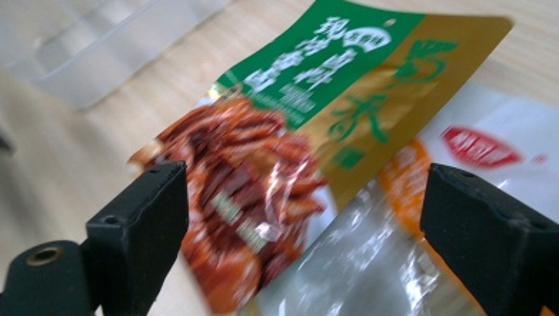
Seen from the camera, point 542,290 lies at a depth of 6.4 cm.
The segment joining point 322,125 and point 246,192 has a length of 6.1 cm.
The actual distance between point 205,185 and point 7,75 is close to 27.9 cm.
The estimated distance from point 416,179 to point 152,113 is 20.7 cm.
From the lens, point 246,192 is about 17.2 cm away.
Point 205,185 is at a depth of 18.7 cm.
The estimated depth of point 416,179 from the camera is 17.0 cm.
